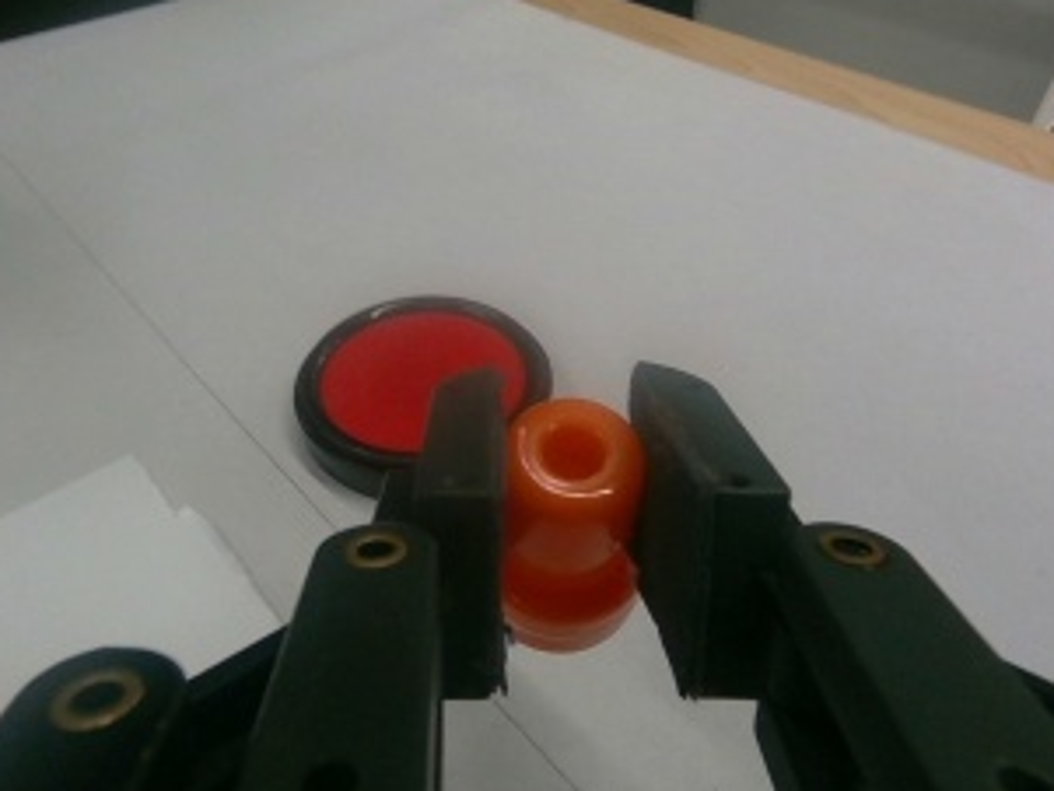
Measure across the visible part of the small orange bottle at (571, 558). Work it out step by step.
Real span ≈ 3.2 cm
Edge pixels: (569, 650), (577, 401)
Span in the image = √((577 - 569)² + (650 - 401)²) = 249 px
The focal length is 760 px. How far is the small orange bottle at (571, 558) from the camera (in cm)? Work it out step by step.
Distance = focal length · real span / span in the image = 760 · 3.2 / 249 = 9.8 cm
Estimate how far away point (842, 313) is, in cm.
23.8
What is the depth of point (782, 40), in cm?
159.5
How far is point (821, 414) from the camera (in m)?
0.206
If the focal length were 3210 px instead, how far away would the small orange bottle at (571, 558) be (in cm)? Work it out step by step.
Distance = focal length · real span / span in the image = 3210 · 3.2 / 249 = 41.3 cm
